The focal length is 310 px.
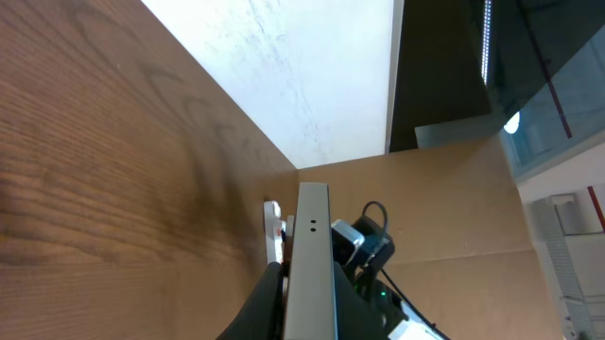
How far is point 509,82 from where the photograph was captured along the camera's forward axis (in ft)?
2.773

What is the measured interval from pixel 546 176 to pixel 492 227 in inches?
63.88

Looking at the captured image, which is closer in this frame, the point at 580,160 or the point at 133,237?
the point at 133,237

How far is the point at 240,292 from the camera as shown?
59.7 centimetres

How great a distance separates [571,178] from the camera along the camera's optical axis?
2.257 meters

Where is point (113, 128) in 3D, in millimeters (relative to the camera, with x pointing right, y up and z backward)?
(-218, 47, -346)

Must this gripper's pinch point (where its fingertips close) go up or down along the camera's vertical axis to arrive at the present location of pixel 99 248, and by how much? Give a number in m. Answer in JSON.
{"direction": "down", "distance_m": 0.045}

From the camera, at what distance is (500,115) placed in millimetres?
1059

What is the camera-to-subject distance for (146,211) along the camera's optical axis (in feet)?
1.237

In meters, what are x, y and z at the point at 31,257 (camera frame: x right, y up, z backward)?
(-0.219, -0.069, -0.243)

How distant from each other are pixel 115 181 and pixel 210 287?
0.791 ft

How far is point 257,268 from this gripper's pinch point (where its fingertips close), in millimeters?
647

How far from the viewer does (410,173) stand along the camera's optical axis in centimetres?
113.8

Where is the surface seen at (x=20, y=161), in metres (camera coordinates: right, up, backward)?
(-0.231, 0.008, -0.246)

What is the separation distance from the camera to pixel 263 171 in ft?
2.796

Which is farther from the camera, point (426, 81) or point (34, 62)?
point (426, 81)

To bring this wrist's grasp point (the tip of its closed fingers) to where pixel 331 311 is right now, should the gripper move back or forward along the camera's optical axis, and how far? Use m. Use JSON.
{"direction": "back", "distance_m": 0.025}

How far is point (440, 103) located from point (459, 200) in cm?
36.0

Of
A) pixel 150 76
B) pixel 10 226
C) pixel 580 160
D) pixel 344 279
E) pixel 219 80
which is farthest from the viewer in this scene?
pixel 580 160

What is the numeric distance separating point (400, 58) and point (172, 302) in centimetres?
63.9

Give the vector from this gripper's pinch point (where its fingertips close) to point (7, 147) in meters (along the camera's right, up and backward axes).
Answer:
(-0.233, 0.052, -0.143)

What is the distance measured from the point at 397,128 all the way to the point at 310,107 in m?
0.393

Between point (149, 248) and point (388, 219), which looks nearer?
point (149, 248)

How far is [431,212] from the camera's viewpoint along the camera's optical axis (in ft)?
3.552

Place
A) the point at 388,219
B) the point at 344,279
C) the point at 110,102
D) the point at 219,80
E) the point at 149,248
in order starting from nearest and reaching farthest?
the point at 344,279 < the point at 110,102 < the point at 149,248 < the point at 219,80 < the point at 388,219

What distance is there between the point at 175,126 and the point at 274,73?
248 millimetres

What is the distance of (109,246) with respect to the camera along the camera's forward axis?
1.037 feet
